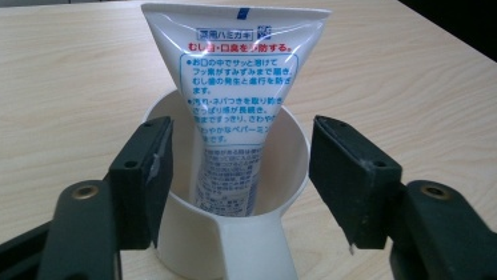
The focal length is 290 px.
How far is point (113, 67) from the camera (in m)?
0.290
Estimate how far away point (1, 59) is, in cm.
27.3
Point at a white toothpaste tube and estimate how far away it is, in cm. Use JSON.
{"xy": [235, 50], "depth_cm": 9.0}
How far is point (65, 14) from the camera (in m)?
0.337
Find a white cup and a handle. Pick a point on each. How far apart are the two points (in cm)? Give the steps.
White cup: at (235, 259), depth ~ 9.2 cm
Handle: at (256, 254), depth ~ 9.4 cm
Gap in the image plane ~ 0.7 cm
Depth gap = 9.4 - 9.2 = 0.2 cm
Straight-line distance = sqrt(gap in the image plane**2 + depth gap**2) = sqrt(0.7**2 + 0.2**2) = 0.7 cm
